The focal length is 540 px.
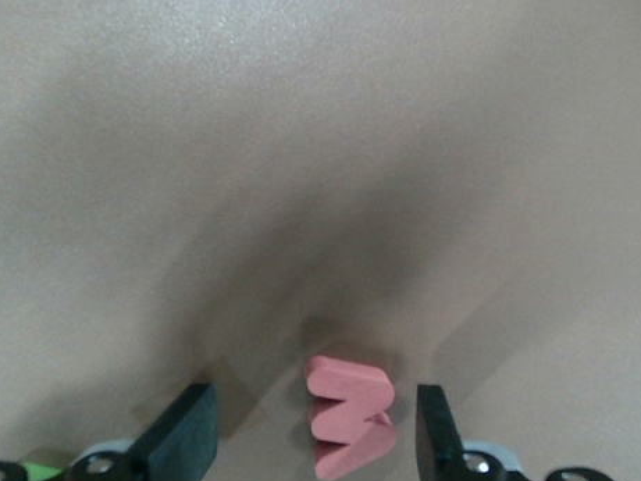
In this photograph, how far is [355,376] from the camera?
148 millimetres

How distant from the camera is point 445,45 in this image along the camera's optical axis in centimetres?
13.6

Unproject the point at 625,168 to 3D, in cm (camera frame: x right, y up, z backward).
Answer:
(8.8, 2.1, -14.9)

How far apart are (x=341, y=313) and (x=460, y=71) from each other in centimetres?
7.3

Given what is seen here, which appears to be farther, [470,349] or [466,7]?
[470,349]

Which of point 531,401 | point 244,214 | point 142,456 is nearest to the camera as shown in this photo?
point 142,456

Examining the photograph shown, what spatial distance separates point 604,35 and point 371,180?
0.246ft

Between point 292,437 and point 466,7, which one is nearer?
point 466,7

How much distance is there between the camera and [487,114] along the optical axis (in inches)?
5.57

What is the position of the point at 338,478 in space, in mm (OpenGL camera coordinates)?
(6, -72, -165)

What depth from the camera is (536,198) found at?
149mm

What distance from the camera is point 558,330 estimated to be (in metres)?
0.160

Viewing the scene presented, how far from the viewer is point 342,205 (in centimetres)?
14.4

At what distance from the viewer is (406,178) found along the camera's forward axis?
0.144 m

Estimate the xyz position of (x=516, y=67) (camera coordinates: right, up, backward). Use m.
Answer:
(0.053, 0.047, -0.139)

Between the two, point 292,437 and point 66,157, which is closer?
point 66,157

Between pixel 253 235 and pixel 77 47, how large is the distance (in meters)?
0.062

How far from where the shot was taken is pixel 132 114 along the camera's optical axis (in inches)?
5.23

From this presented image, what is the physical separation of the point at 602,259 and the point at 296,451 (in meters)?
0.107

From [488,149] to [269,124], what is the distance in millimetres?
60

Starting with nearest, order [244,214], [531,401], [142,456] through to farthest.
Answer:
1. [142,456]
2. [244,214]
3. [531,401]

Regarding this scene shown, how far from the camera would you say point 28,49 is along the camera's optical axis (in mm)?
127

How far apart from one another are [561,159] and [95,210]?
0.125m
